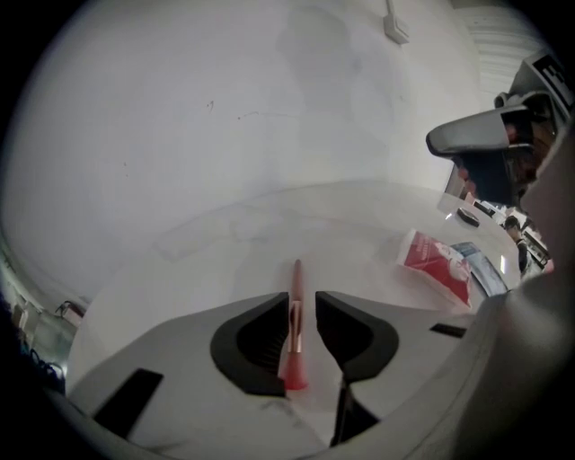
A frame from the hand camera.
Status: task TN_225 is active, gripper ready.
how far away is point column 310, row 240 from the camera in this shot roughly 7.2 inches
From the camera's point of view, is point column 332, row 259 more than 9.5 inches away? (Y/N) N
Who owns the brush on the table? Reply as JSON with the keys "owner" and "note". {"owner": null, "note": "The photo can't show who owns the brush."}
Identify the one closer to the camera: the pink brush near column 296, row 274 or point column 413, row 190. the pink brush near column 296, row 274
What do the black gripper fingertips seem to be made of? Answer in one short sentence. They look like they are made of black plastic or rubber.
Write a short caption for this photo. Gripper poised over a slim brush
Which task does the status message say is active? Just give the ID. TN_225
